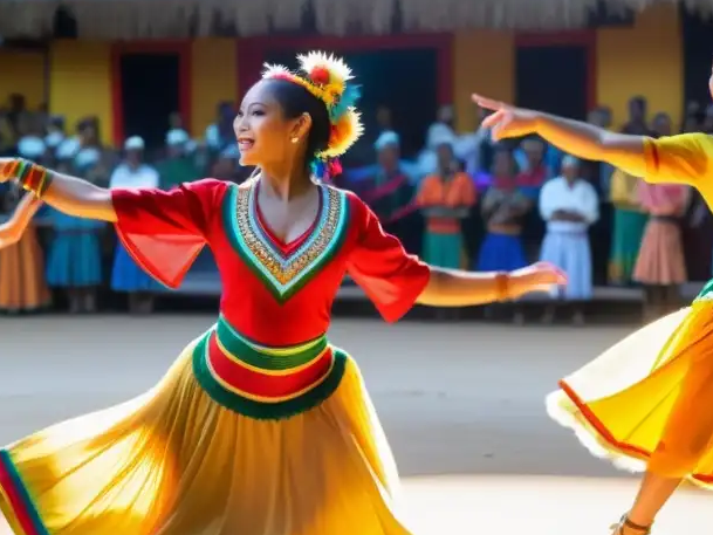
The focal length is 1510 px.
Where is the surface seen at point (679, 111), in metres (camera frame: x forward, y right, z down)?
(13.39, 2.88, -1.39)

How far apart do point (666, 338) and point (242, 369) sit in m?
1.39

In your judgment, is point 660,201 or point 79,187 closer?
point 79,187

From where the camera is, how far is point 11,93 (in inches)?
642

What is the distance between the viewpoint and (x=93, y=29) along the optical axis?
44.5ft

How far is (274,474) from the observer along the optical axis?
3.78 meters

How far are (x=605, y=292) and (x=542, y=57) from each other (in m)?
2.62

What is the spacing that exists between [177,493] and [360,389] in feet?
1.82

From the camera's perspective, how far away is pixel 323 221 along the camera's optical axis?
3.95 meters

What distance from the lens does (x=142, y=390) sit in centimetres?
842

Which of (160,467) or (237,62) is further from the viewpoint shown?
(237,62)

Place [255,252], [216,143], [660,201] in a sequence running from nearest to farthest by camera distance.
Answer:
[255,252], [660,201], [216,143]

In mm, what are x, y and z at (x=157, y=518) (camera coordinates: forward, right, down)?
(3802, -496, 624)

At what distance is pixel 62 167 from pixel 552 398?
9.14 meters

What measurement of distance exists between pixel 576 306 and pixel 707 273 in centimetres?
164

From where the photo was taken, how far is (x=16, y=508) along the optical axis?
12.4ft

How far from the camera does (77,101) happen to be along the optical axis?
14.9m

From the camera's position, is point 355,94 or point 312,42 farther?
point 312,42

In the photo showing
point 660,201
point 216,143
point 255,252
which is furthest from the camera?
point 216,143

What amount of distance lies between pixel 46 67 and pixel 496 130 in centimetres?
1231

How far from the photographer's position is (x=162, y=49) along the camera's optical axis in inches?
588

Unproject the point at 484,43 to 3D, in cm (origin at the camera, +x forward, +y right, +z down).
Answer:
(1418, 121, -211)

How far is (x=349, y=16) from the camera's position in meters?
13.0
